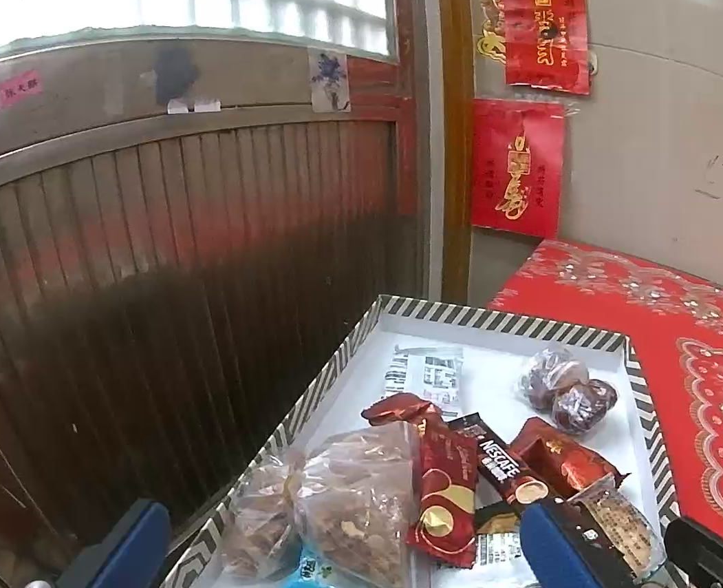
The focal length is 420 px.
1. What distance separates the spot at pixel (61, 344) from the spot at pixel (29, 124) (centimeters)?
That's roughly 17.3 cm.
2. Could you estimate how far the tray located at (642, 387) is from the camera (centimeters)?
It's about 24.6 cm away.
3. How far is the spot at pixel (61, 344) from me, looking through this camera (centimeters)?
Depth: 26.9 cm.
4. How much distance separates the camera from the spot at pixel (127, 129) (centimeters)?
Somewhere near 28.2 cm.
5. Depth of the spot at pixel (285, 547) from the viewer (centimeters)?
Looks like 15.9 cm.
6. How far is the spot at pixel (79, 332) from me, looking through this camera (centimeters)?
About 28.2 cm from the camera.
7. Ranking the spot at pixel (131, 49) and the spot at pixel (29, 124) by distance from the camera, which comes out farther?
The farther one is the spot at pixel (131, 49).
